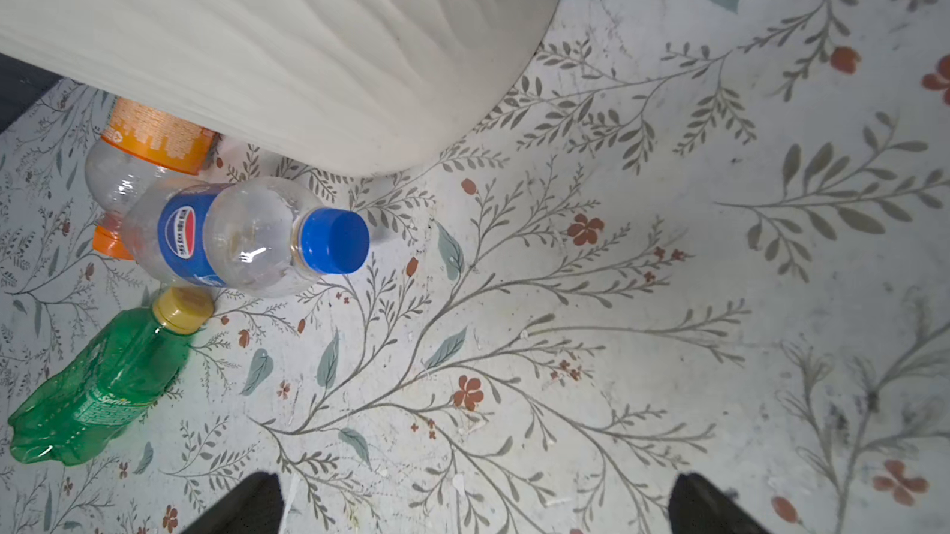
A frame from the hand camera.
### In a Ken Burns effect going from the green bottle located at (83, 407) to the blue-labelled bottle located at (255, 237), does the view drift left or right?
right

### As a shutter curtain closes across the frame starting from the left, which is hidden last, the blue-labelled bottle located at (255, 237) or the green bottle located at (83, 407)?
the blue-labelled bottle

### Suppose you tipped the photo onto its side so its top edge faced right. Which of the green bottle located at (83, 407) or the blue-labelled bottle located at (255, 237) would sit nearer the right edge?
the blue-labelled bottle

